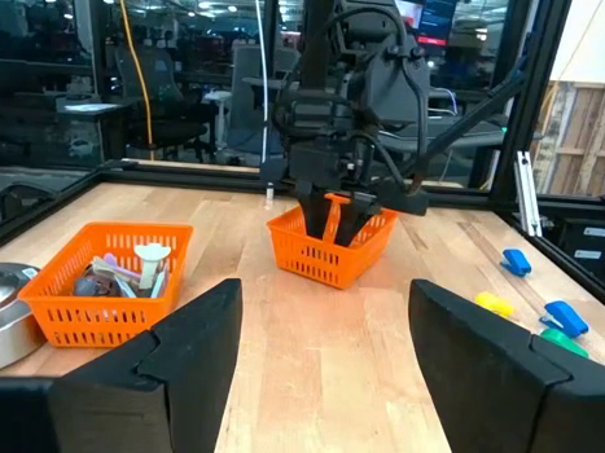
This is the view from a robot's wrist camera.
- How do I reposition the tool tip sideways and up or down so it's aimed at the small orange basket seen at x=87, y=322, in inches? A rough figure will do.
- Left: 7 in / down: 5 in.
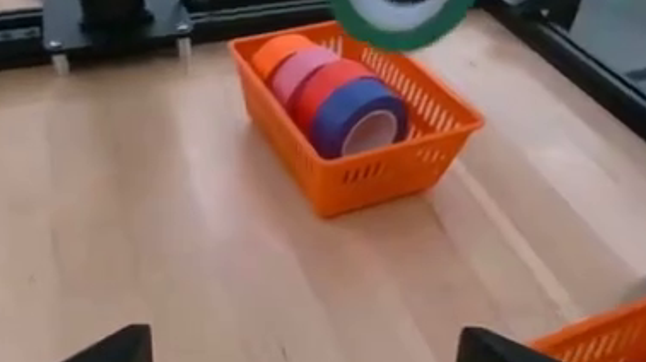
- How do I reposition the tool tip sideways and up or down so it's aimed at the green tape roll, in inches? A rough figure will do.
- Right: 2 in / up: 3 in.
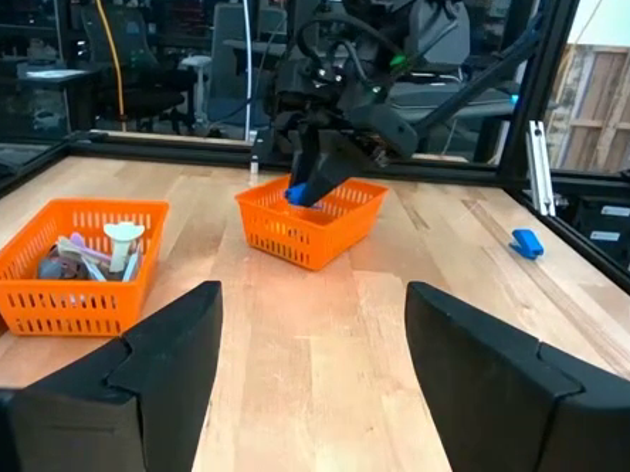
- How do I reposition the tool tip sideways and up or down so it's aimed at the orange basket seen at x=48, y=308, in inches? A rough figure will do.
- Left: 7 in / down: 5 in.
